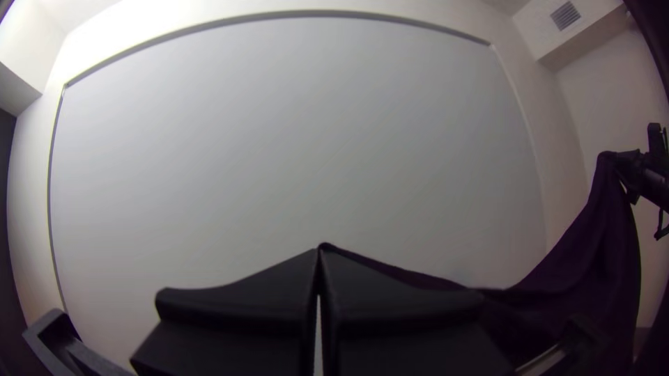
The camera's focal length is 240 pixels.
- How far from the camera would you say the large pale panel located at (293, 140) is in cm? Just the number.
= 56.1
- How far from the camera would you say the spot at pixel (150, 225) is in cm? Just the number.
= 47.8
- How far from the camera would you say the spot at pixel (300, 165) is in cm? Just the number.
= 55.5
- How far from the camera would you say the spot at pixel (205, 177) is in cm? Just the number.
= 51.8
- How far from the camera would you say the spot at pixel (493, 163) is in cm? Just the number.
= 65.1
